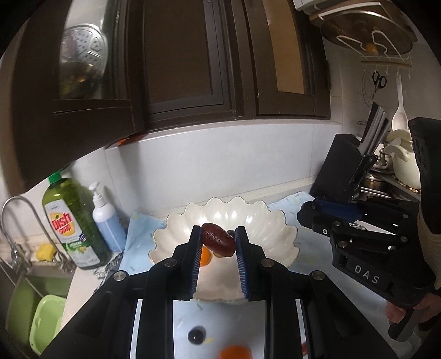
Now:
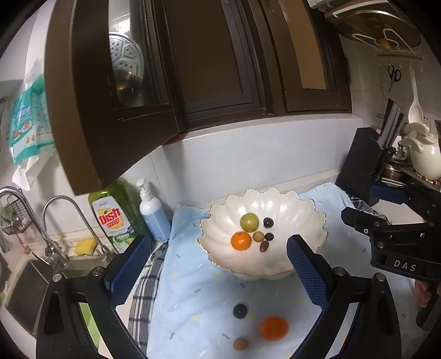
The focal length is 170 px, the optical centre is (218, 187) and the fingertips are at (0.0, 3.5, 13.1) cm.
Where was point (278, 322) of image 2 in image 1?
[241, 352]
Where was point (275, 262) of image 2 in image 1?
[236, 282]
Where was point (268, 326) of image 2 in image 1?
[228, 355]
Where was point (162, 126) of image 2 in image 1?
[113, 123]
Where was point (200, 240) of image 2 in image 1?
[151, 254]
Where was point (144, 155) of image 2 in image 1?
[85, 153]
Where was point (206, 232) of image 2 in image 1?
[160, 244]
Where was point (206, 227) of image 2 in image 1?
[160, 238]
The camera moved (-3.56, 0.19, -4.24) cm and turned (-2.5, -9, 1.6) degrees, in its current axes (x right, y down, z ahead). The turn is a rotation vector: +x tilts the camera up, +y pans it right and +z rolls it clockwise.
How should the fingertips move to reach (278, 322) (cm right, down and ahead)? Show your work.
Same point in image 1: (241, 352)
Lens distortion: too large to triangulate
Depth ≈ 18.0 cm
Right of the camera ≈ 8.9 cm
Down from the camera ≈ 19.8 cm
From the fingertips = (right, down, depth) - fingertips = (8.9, 19.8, 18.0) - (0.0, 3.5, 13.1) = (8.9, 16.3, 4.9) cm
Between the fingers? no
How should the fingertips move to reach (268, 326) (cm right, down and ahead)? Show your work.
Same point in image 1: (228, 355)
Lens distortion: too large to triangulate
Depth ≈ 17.9 cm
Right of the camera ≈ 7.3 cm
Down from the camera ≈ 20.2 cm
From the fingertips = (right, down, depth) - fingertips = (7.3, 20.2, 17.9) - (0.0, 3.5, 13.1) = (7.3, 16.7, 4.8) cm
Between the fingers? no
